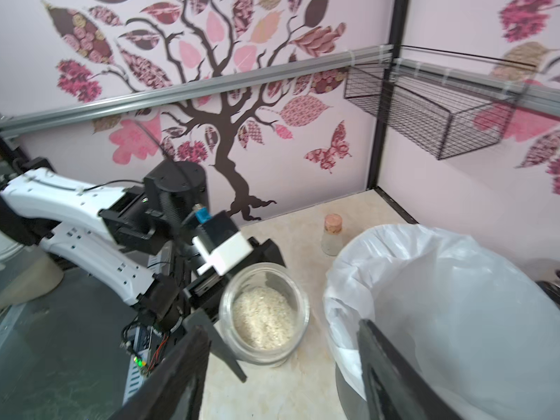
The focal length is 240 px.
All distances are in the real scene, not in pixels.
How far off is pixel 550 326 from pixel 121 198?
54.9 centimetres

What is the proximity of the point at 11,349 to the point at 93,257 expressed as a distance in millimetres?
410

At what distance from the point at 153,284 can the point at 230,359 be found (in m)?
0.392

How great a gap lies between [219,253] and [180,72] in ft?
1.798

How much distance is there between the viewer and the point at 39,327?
64.0cm

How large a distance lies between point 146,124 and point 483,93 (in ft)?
2.643

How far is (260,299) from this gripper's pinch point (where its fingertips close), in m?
0.124

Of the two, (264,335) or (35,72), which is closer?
(264,335)

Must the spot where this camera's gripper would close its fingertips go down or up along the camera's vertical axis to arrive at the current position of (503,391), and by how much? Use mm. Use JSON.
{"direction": "down", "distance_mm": 153}

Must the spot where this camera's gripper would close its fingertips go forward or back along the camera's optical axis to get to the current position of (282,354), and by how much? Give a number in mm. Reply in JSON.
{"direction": "forward", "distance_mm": 98}

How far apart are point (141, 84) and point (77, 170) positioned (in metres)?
0.294

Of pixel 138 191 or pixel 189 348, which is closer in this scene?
pixel 189 348

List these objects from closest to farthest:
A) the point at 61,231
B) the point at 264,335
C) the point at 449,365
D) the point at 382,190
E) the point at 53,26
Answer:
1. the point at 264,335
2. the point at 449,365
3. the point at 61,231
4. the point at 53,26
5. the point at 382,190

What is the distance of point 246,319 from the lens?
20.3 centimetres

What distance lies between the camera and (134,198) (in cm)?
31.6

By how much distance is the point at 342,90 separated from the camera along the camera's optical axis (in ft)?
2.333

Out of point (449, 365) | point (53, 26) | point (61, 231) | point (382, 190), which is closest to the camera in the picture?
point (449, 365)

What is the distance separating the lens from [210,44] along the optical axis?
55.9 centimetres

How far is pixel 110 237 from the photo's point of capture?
1.092 ft

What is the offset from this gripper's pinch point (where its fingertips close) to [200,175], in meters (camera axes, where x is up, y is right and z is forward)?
(0.086, -0.096, 0.185)

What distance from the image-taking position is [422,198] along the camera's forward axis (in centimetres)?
72.3

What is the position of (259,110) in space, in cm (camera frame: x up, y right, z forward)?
(27.6, -6.0, 68.7)

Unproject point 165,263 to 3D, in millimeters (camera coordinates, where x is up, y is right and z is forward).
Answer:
(-154, -358, 749)

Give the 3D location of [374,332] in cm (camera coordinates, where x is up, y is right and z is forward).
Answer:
(-4.1, 3.4, 8.5)

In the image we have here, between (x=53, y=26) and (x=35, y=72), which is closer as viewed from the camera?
(x=53, y=26)

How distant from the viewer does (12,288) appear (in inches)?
26.45

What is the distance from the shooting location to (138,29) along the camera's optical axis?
0.512 metres
